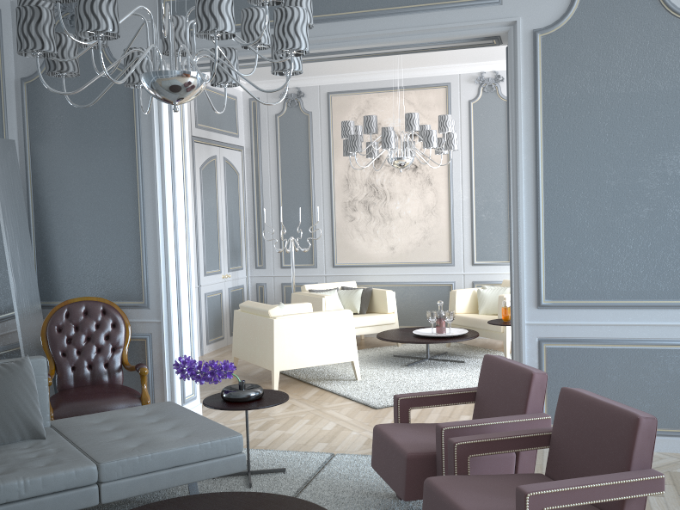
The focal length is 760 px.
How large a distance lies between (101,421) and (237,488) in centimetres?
69

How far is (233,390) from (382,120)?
4.82 metres

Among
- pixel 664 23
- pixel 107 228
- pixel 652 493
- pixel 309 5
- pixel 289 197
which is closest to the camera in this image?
pixel 652 493

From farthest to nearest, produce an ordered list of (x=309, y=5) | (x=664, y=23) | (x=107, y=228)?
(x=107, y=228)
(x=664, y=23)
(x=309, y=5)

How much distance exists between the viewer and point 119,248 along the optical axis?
4.67 meters

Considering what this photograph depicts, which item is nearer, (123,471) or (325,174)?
(123,471)

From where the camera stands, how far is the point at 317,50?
4286 millimetres

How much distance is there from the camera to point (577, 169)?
391cm

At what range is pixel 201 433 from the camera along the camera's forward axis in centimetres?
317

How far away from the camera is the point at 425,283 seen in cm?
783

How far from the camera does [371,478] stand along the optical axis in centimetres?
358

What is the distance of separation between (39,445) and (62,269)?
75.8 inches

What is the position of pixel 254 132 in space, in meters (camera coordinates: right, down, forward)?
(-0.92, -1.32, 8.27)

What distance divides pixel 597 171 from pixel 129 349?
2905 millimetres

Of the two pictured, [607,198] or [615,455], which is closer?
[615,455]

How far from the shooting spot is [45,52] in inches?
96.3

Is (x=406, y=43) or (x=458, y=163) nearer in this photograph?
(x=406, y=43)

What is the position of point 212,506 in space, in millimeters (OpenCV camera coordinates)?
(-450, 888, 2686)

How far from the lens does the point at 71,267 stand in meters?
4.77

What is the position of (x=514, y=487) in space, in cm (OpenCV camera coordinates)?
(57, 76, 247)

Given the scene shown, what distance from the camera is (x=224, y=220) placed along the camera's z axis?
7.80 metres

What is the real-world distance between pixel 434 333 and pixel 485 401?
10.8 ft

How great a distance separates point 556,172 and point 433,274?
12.9 ft
